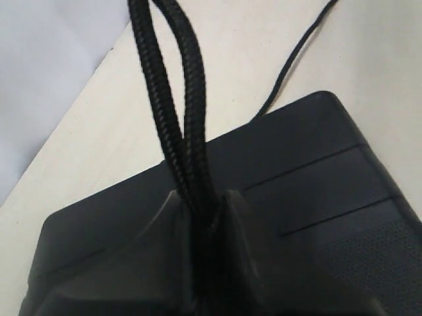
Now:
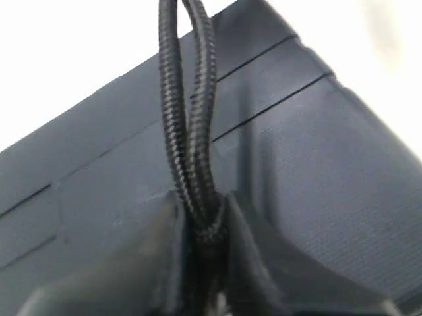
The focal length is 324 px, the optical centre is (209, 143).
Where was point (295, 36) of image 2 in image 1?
[364, 145]
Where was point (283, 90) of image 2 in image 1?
[342, 205]
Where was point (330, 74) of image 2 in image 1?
[398, 197]
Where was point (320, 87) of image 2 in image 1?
[385, 211]
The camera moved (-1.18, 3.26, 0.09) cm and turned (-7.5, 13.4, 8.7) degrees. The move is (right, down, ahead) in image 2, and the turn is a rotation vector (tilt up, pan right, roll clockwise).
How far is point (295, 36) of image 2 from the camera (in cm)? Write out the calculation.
Same point in image 1: (364, 145)
Lens distortion: small
Corrected for the turn = (364, 145) rotated by (7.5, -13.4, -8.7) degrees = (276, 87)
Parallax in y = 87 - 36 = 51 px
Pixels from centre = 87 - 143 = -56 px
Depth = (focal length × move down - pixels from centre × move ahead) / parallax = (324 × 3.26 - (-56) × 0.09) / 51 = (1056.24 - (-5.04)) / 51 = 1061.28 / 51 = 20.8 cm
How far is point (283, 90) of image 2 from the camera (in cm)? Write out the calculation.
Same point in image 1: (342, 205)
Lens distortion: small
Corrected for the turn = (342, 205) rotated by (7.5, -13.4, -8.7) degrees = (263, 146)
Parallax in y = 146 - 90 = 56 px
Pixels from centre = 146 - 143 = 3 px
Depth = (focal length × move down - pixels from centre × move ahead) / parallax = (324 × 3.26 - 3 × 0.09) / 56 = (1056.24 - 0.27) / 56 = 1055.97 / 56 = 18.9 cm
